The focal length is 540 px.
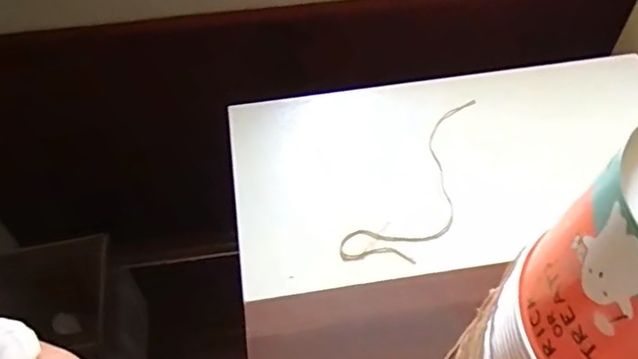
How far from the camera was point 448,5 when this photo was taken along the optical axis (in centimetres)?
97.9

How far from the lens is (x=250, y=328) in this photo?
0.54 m

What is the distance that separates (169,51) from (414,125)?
476 mm

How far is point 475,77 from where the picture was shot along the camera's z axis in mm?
758

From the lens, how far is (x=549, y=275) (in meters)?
0.33

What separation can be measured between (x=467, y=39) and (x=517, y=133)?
355 millimetres

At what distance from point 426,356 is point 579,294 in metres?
0.25

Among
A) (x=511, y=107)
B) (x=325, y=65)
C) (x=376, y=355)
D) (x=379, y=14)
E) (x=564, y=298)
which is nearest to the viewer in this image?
(x=564, y=298)

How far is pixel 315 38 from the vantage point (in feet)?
3.26

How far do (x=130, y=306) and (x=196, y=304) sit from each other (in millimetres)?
142

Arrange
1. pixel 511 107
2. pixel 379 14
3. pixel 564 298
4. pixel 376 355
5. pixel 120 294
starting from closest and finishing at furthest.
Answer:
pixel 564 298 < pixel 376 355 < pixel 511 107 < pixel 379 14 < pixel 120 294

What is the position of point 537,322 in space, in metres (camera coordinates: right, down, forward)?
(0.136, 0.089, 0.337)

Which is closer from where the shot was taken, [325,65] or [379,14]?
[379,14]

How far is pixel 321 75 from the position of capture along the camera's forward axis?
1.08m

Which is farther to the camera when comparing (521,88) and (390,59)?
(390,59)

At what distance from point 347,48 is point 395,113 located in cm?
37.4

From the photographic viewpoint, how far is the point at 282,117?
2.281ft

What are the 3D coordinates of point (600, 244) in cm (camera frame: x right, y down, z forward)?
(14.1, 3.2, 27.2)

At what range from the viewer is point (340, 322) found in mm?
545

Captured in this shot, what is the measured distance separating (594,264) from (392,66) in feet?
2.75

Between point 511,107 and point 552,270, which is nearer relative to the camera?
point 552,270

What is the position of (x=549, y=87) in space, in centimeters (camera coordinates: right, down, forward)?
(32.4, -13.0, 76.4)

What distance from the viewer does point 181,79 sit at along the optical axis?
1010 mm
